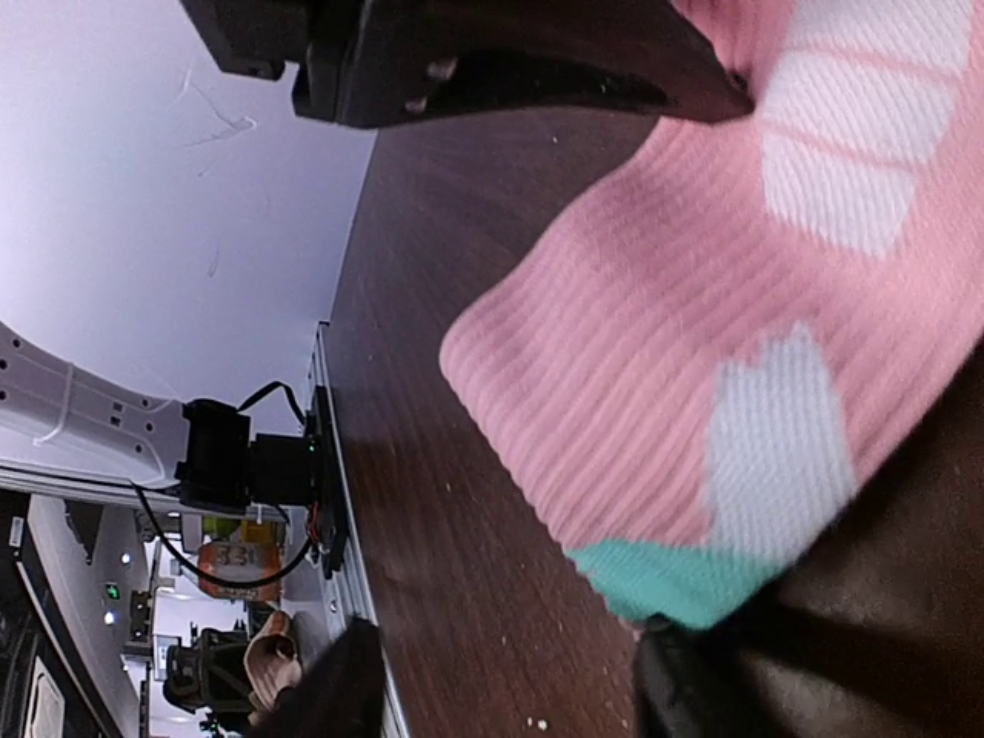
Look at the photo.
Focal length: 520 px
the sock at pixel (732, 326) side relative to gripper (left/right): right
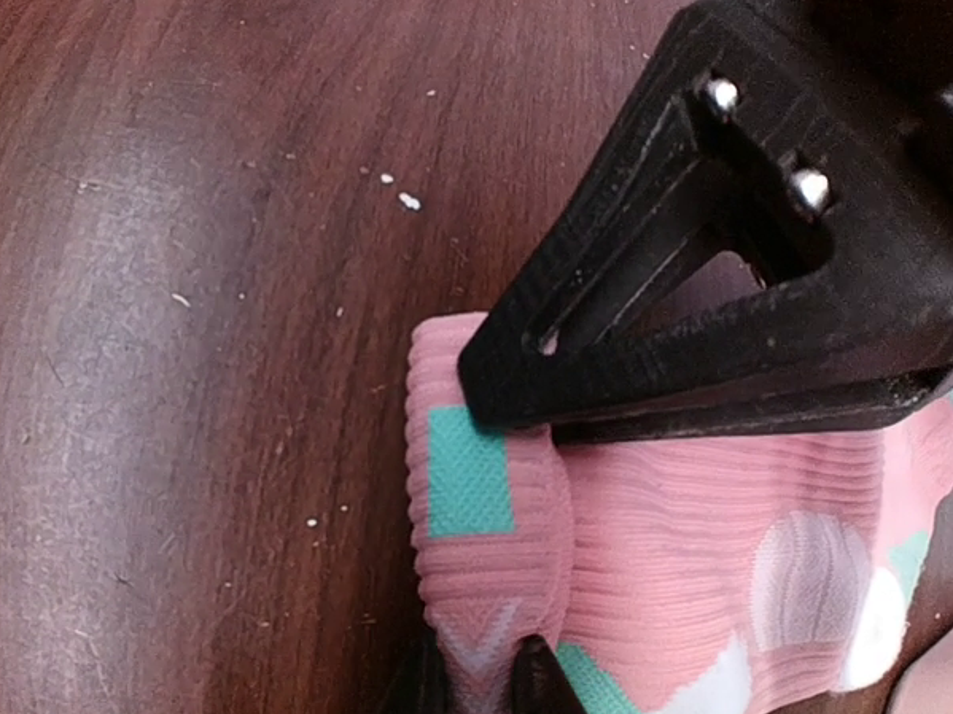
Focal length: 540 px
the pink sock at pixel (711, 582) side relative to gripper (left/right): right
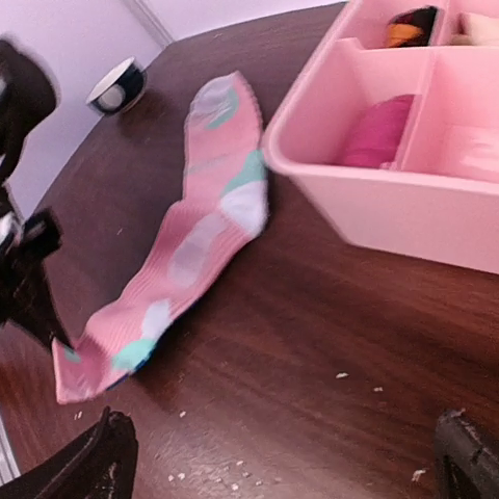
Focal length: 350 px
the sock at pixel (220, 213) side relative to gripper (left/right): left
